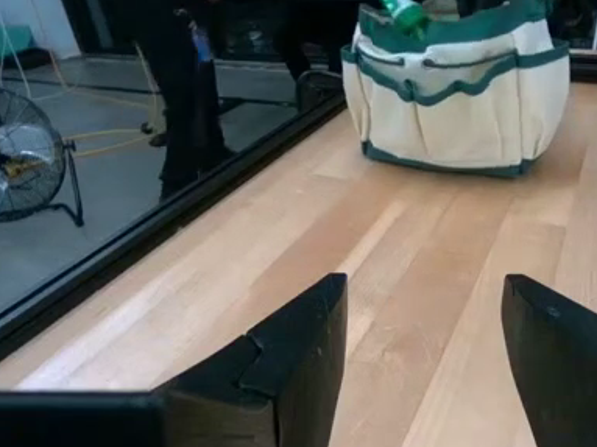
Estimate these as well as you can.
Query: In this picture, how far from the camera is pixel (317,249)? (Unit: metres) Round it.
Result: about 0.36 metres
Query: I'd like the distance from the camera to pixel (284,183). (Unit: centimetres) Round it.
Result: about 46 centimetres
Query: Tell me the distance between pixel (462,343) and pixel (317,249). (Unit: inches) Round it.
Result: about 5 inches
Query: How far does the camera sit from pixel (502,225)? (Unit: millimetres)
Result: about 357 millimetres
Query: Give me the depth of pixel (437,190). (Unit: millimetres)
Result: about 413 millimetres
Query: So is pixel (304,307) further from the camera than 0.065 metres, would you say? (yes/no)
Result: yes
